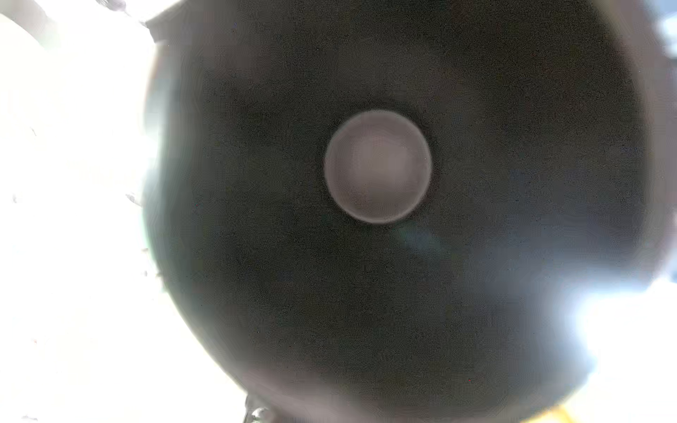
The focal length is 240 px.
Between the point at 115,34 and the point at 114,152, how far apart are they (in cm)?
22.7

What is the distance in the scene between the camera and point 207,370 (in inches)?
15.00

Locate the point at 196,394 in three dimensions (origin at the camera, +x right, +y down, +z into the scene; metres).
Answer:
(-0.214, 0.266, 0.346)

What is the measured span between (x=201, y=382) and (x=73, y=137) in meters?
0.354

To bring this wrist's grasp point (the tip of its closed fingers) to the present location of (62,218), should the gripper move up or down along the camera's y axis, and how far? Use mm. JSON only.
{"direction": "up", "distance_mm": 34}

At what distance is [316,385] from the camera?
0.204ft

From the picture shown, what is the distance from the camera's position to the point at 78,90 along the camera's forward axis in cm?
30.5

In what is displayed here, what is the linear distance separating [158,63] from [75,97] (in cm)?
38.4

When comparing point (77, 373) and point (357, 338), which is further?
point (77, 373)

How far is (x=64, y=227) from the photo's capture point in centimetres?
24.4

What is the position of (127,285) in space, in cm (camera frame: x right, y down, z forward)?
(-26.5, 9.7, 29.0)

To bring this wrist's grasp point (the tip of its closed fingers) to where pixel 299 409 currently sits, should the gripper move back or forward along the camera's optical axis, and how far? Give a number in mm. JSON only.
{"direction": "back", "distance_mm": 39}

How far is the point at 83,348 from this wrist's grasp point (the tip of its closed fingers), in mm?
298

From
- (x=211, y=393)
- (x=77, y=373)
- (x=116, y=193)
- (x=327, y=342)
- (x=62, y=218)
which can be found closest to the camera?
(x=327, y=342)

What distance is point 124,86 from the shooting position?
1.260 ft

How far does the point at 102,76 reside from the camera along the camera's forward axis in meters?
0.348

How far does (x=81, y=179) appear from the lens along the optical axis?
27.3 centimetres

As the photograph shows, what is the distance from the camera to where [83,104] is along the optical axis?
12.06 inches

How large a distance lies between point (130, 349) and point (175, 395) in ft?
0.310

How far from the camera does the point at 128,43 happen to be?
42.4 centimetres

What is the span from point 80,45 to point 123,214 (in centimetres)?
23.3

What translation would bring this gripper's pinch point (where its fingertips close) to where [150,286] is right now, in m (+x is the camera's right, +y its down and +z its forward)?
(-0.261, 0.057, 0.227)

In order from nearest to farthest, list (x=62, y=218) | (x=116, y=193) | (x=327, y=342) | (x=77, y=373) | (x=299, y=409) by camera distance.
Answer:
(x=299, y=409) < (x=327, y=342) < (x=77, y=373) < (x=62, y=218) < (x=116, y=193)

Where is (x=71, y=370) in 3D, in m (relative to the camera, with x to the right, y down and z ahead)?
(-0.249, 0.145, 0.216)

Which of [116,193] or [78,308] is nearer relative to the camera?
[78,308]

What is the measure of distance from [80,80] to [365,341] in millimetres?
467

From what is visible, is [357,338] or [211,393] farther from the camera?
[211,393]
